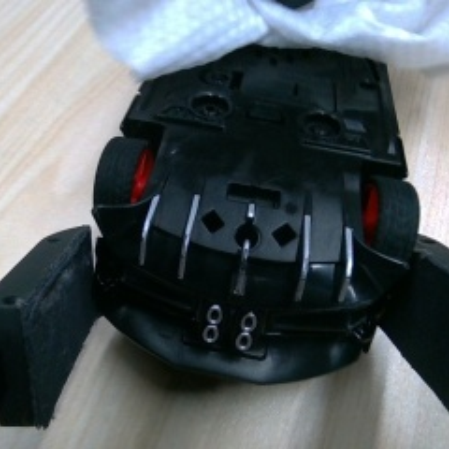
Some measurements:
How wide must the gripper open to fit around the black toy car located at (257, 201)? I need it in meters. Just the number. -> 0.062
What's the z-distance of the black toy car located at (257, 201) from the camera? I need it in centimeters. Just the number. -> 7.7
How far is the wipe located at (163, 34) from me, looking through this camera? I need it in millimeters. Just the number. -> 105
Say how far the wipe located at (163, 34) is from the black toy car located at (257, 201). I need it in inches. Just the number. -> 2.2
